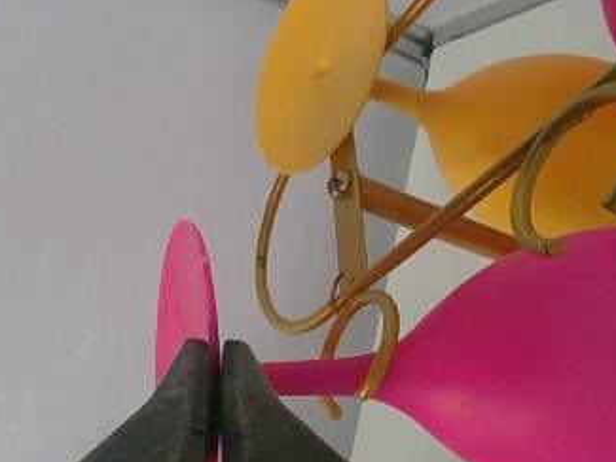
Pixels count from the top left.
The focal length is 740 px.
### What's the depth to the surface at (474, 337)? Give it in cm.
It's roughly 17.0 centimeters from the lens.

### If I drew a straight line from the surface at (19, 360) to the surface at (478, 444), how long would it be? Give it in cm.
~56.1 centimeters

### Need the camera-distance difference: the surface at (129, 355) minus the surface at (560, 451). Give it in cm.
The surface at (129, 355) sits 52.6 centimeters further back.

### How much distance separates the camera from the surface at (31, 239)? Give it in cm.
It's 64.9 centimeters away.

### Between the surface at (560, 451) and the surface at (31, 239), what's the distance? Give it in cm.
Looks like 57.4 centimeters.

